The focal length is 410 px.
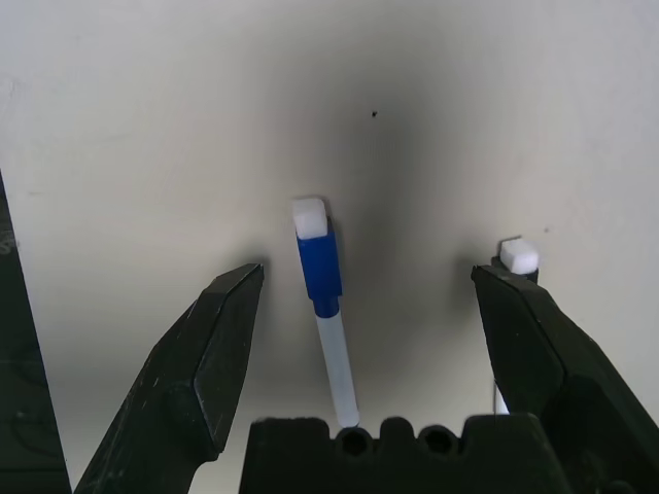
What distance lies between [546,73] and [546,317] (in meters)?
0.07

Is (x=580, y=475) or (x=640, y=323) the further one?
(x=640, y=323)

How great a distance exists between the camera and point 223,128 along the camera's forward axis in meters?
0.11

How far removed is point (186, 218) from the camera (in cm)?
11.8

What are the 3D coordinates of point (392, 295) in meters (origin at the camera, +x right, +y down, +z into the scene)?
(0.024, 0.017, 0.142)

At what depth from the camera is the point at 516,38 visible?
0.336ft

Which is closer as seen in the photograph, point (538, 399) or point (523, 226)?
point (538, 399)

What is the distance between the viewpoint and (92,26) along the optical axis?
0.09 meters

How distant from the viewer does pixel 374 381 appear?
0.17 metres

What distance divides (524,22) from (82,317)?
0.505 feet

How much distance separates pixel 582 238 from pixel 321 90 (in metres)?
0.10

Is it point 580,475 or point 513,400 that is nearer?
point 580,475

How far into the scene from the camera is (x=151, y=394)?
0.233 feet

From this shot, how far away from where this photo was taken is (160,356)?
7.9 cm

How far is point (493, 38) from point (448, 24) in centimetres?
1.3

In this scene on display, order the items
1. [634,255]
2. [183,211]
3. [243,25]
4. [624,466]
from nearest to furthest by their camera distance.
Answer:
[624,466], [243,25], [183,211], [634,255]

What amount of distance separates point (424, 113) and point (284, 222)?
1.97 inches

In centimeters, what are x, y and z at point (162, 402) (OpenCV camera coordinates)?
(-2.8, 2.7, 7.1)

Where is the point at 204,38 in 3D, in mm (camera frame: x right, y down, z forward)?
(-28, -48, 95)

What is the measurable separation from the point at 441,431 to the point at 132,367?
12.2 centimetres

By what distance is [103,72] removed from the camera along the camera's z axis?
0.315 ft

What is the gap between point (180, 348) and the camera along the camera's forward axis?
0.08 meters

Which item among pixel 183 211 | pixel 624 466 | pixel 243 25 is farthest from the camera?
pixel 183 211
